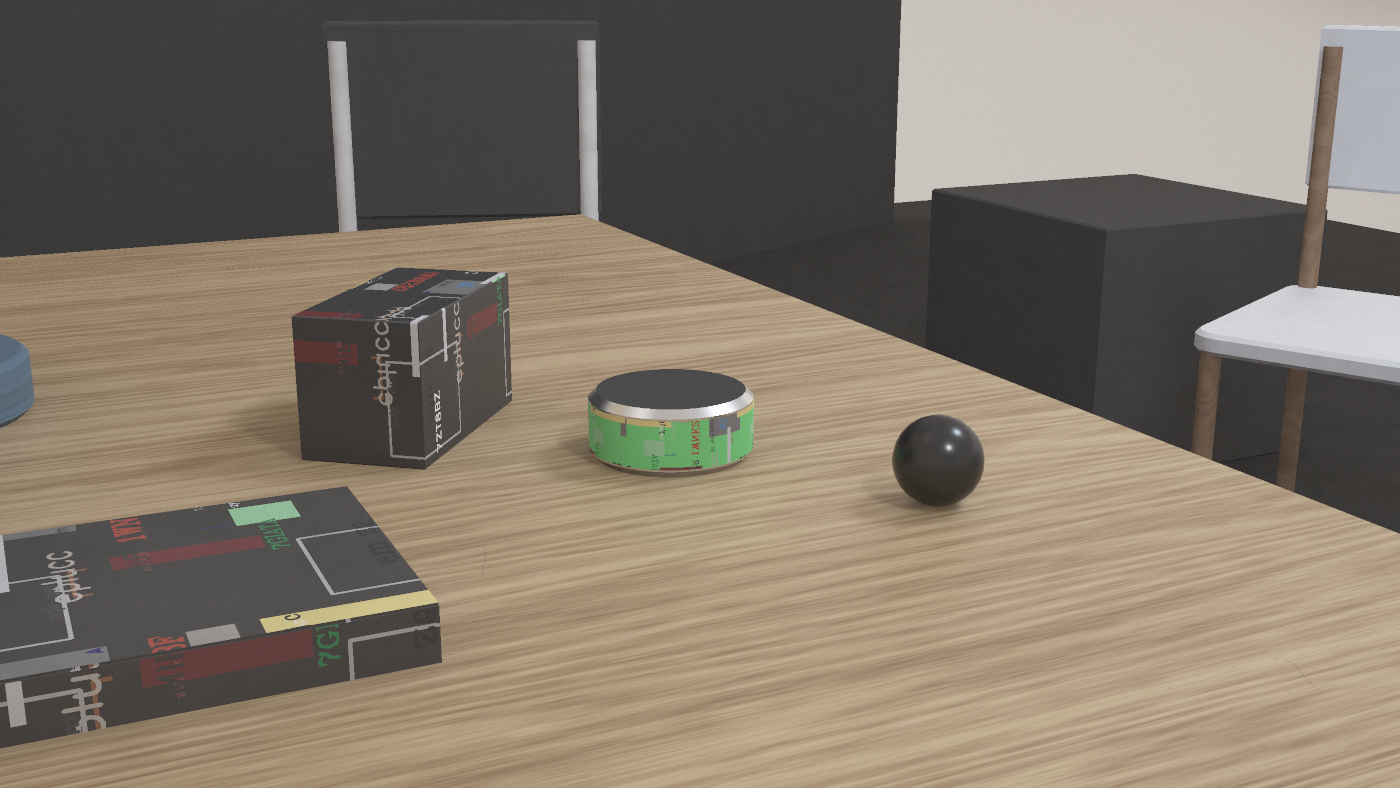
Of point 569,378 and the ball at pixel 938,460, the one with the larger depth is point 569,378.
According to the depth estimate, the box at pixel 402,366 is 30 inches from the camera.
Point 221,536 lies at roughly 25 inches from the camera.
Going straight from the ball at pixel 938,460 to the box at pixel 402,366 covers 10 inches.
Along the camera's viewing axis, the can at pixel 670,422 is 30 inches out.
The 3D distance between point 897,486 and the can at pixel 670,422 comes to 5 inches.
